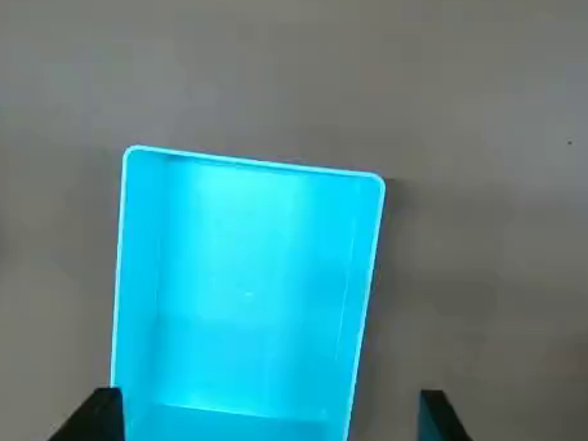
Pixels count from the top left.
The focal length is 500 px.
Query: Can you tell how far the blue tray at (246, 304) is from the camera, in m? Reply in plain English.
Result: The blue tray at (246, 304) is at a depth of 0.577 m.
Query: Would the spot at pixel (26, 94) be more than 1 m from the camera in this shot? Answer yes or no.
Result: no
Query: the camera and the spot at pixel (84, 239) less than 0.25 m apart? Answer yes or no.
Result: no
